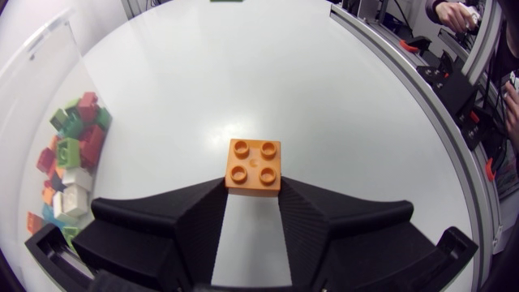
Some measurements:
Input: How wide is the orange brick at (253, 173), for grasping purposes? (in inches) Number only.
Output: 1.2
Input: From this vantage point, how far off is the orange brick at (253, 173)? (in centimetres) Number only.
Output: 10.2
